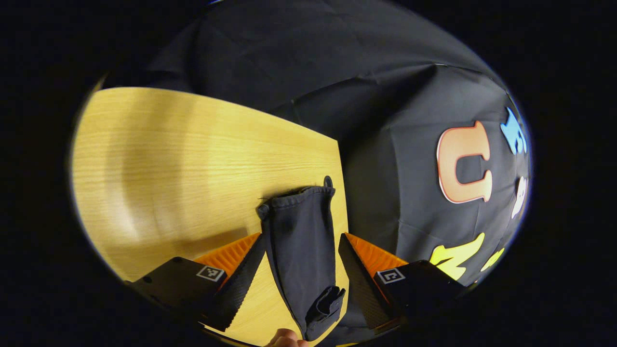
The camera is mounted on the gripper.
which nearer point (187,181) vs point (378,115): point (187,181)
Euclidean distance point (377,129) to point (338,123): 0.15 m
more remote of point (338,123) and point (425,137): point (338,123)
point (377,129)/point (311,119) closer to camera: point (377,129)
3D distance between point (311,119) and point (378,115): 0.26 m
3D dist point (425,137) to point (407,203): 0.26 m
point (407,203) distance to camera: 0.43 m
